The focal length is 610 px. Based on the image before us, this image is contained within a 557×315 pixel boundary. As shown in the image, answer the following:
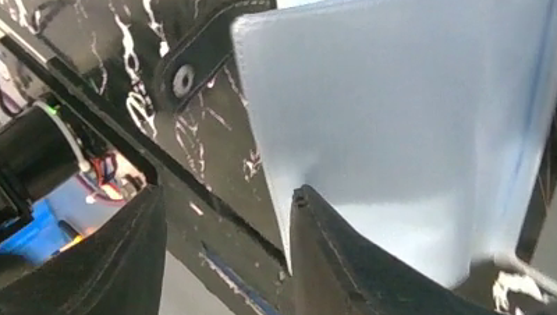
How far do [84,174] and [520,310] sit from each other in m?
0.43

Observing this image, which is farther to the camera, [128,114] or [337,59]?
[128,114]

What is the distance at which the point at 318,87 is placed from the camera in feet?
0.41

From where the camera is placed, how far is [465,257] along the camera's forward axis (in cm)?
17.6

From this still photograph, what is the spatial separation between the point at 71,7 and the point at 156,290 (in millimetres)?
243

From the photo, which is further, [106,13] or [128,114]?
[128,114]

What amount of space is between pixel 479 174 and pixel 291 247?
5.1cm

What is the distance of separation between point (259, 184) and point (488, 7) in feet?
0.58

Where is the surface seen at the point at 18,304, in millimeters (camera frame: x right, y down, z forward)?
(-32, 18, 73)

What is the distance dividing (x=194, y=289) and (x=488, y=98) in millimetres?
404

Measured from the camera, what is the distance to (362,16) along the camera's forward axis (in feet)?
0.38

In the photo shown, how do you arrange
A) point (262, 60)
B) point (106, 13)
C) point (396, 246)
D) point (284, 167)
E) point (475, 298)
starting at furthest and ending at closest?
1. point (106, 13)
2. point (475, 298)
3. point (396, 246)
4. point (284, 167)
5. point (262, 60)

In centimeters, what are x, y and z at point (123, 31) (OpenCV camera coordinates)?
(-7.7, -6.3, 29.2)

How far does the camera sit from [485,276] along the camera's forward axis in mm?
203

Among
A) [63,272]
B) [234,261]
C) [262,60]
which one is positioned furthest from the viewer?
[234,261]

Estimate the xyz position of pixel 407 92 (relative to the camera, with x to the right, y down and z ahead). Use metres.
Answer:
(0.027, -0.014, 0.131)

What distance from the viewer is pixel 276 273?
0.35 m

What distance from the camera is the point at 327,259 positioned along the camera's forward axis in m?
0.10

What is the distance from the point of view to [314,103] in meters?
0.13

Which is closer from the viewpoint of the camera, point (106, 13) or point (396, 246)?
point (396, 246)

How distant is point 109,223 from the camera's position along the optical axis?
0.11 metres

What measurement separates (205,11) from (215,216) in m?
0.17

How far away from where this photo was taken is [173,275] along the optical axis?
53.5cm
